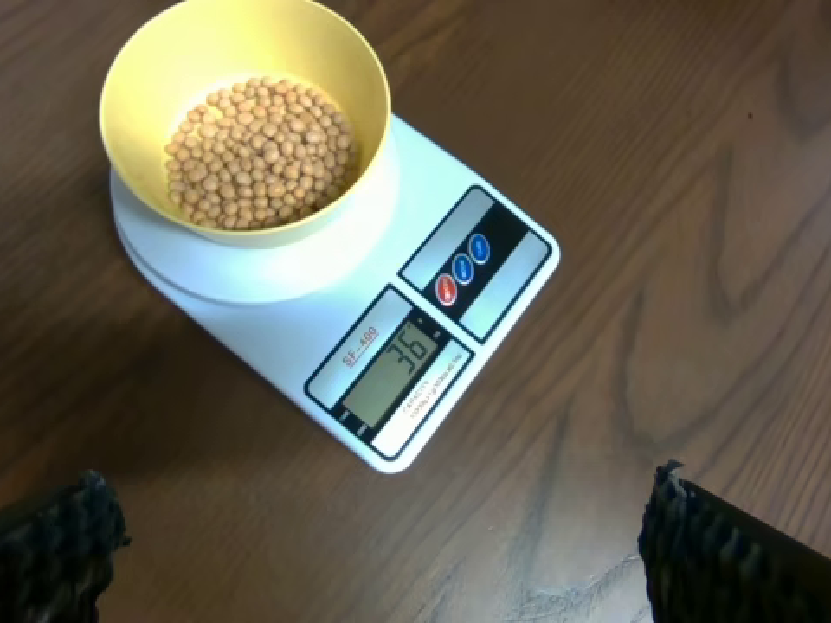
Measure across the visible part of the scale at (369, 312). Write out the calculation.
True span ≈ 15.0 cm
Edges: (234, 352), (414, 131)
Apparent span = √((414 - 234)² + (352 - 131)²) = 285 px
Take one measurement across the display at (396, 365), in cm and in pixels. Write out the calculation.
True span ≈ 5.1 cm
Edges: (357, 415), (423, 332)
Apparent span = √((423 - 357)² + (415 - 332)²) = 106 px
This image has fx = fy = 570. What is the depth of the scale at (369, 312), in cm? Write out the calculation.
Distance from the camera = focal length · true span / apparent span = 570 · 15.0 / 285 = 30.0 cm
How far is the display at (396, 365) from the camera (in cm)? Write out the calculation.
Distance from the camera = focal length · true span / apparent span = 570 · 5.1 / 106 = 27.4 cm
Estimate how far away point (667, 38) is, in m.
0.362
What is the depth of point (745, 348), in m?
0.304
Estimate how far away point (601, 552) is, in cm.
27.0
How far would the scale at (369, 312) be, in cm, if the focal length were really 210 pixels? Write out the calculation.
Distance from the camera = focal length · true span / apparent span = 210 · 15.0 / 285 = 11.1 cm
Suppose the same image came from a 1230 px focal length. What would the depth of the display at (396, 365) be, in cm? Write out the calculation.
Distance from the camera = focal length · true span / apparent span = 1230 · 5.1 / 106 = 59.2 cm
